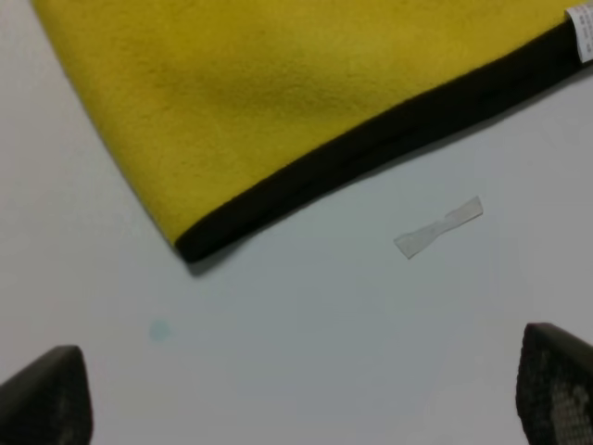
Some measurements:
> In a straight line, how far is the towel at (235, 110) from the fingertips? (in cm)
roughly 12.3 centimetres
